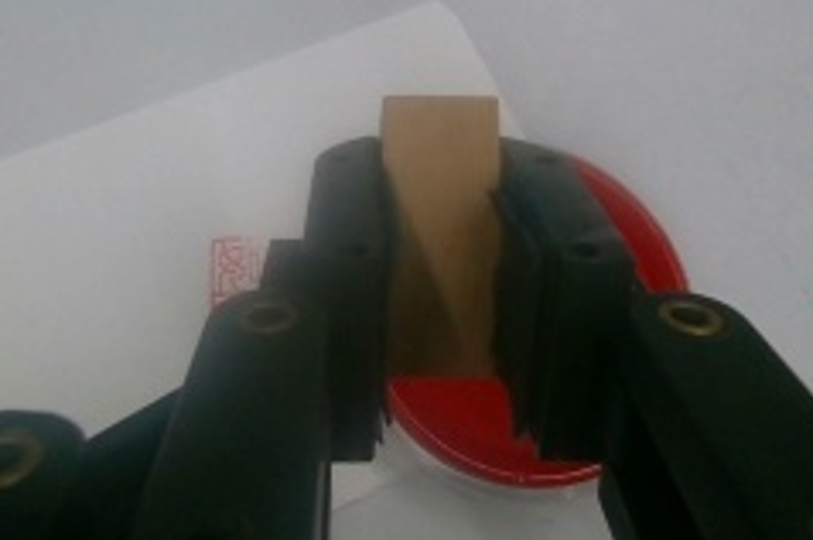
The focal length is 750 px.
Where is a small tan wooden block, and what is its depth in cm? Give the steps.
Pixel: (438, 128)
Edges: (439, 96), (447, 372)
Size in the image = sqrt((447 - 439)^2 + (372 - 96)^2) = 276 px
Physical size: about 3.5 cm
Depth = focal length * physical size / size in the image = 750 * 3.5 / 276 = 9.5 cm
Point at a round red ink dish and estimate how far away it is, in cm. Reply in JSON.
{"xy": [449, 411], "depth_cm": 15.3}
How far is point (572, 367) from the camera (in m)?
0.08
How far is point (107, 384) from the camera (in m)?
0.16
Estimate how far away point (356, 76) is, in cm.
19.4
